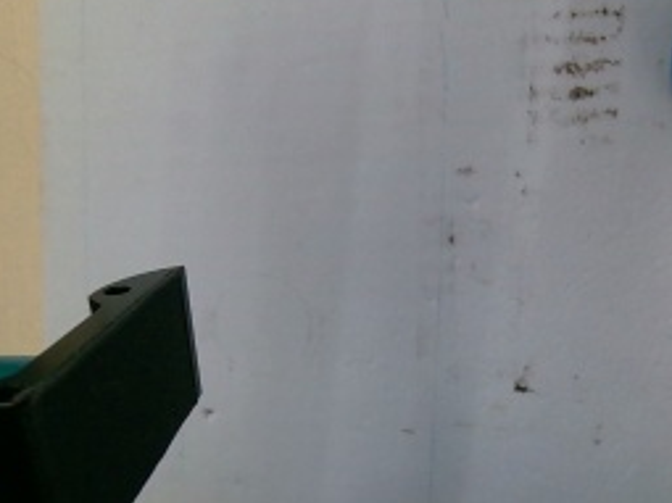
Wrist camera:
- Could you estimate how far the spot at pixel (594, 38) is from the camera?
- Roughly 242 mm.
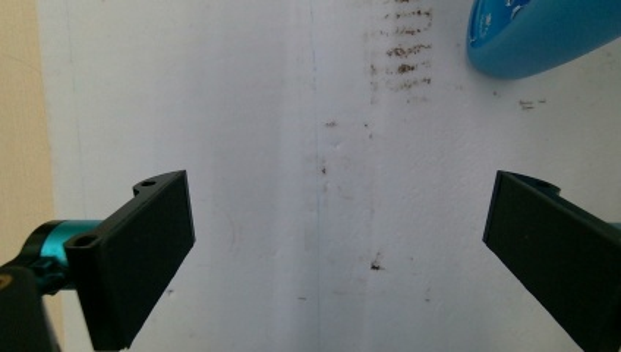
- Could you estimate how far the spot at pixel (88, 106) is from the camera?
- Roughly 232 mm.
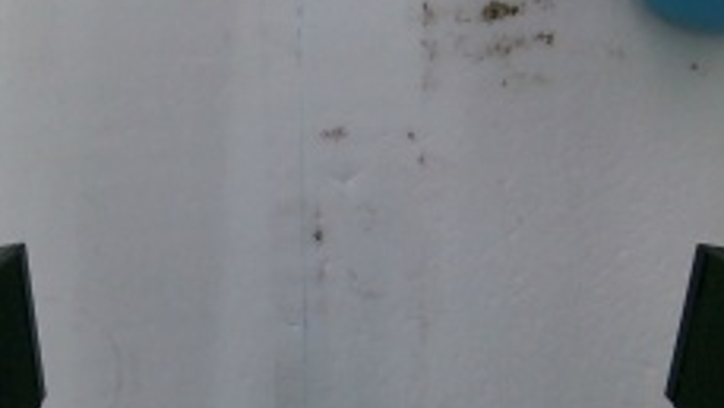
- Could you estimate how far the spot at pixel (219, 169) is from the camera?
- Roughly 215 mm.
